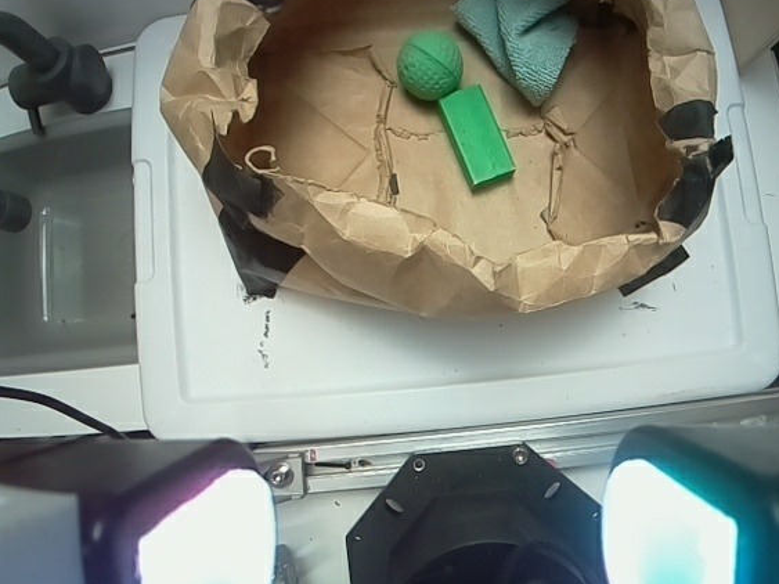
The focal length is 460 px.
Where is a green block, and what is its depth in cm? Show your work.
Pixel: (478, 134)
Endpoints: (458, 90), (495, 182)
Size in the image = √((495 - 458)² + (182 - 90)²) = 99 px
True size ≈ 6.8 cm
Depth = focal length · true size / size in the image = 460 · 6.8 / 99 = 31.6 cm
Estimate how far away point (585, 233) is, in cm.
30.4
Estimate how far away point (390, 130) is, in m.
0.31
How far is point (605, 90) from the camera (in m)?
0.30
